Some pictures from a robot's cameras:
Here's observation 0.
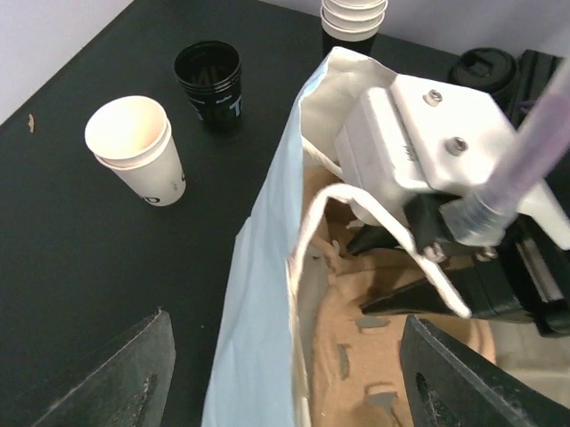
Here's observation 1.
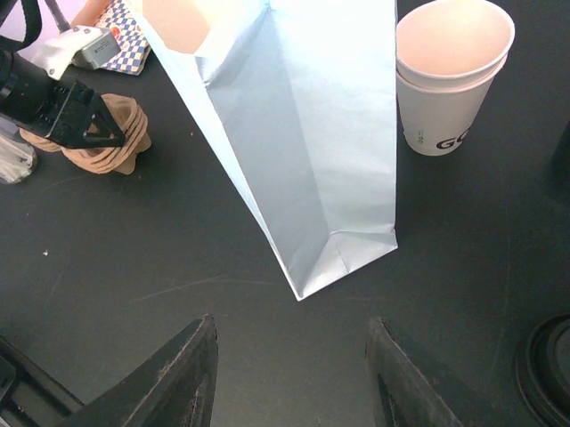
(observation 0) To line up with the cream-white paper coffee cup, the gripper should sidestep left.
